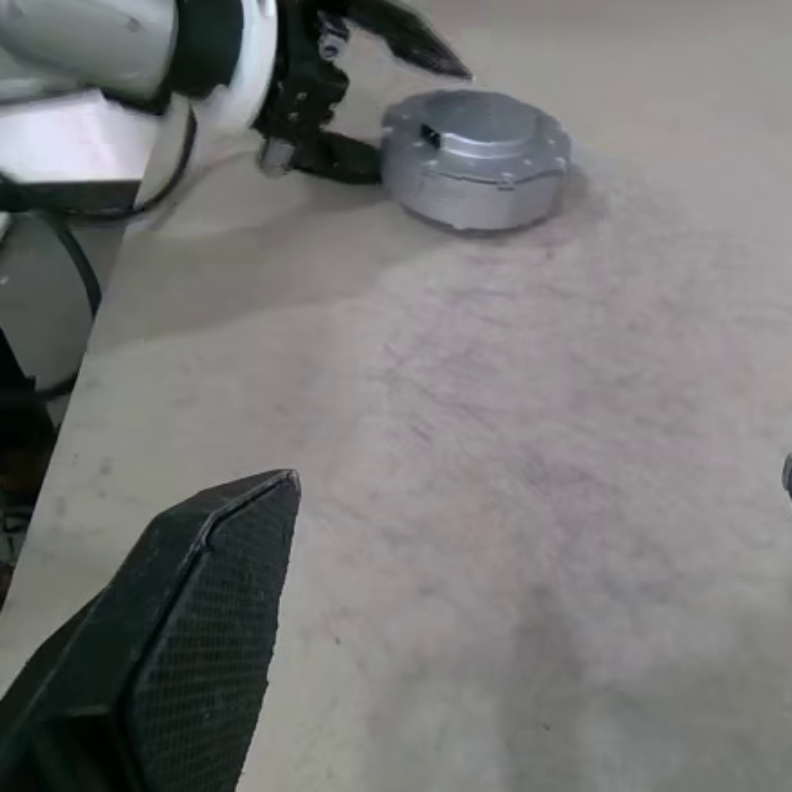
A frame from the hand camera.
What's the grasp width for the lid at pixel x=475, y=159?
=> The lid at pixel x=475, y=159: about 9 centimeters.
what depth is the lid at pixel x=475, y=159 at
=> Depth: 32 centimeters.
